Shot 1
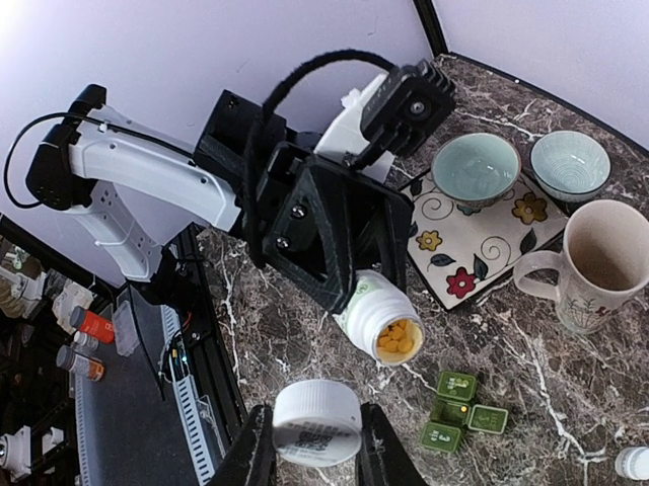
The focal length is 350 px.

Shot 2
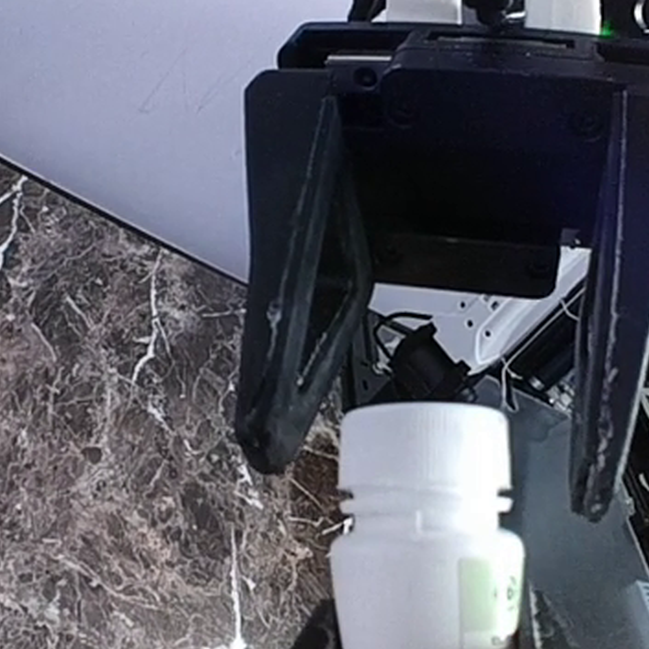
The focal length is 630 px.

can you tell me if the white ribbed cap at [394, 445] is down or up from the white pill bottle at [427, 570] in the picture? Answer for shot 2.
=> Up.
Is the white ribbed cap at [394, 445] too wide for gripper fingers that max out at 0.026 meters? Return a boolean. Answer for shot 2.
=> False
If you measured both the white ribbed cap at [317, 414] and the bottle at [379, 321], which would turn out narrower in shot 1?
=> The white ribbed cap.
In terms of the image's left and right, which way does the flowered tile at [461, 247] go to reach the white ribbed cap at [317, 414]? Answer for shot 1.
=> Left.
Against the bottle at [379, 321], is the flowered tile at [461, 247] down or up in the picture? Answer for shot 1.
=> Up.
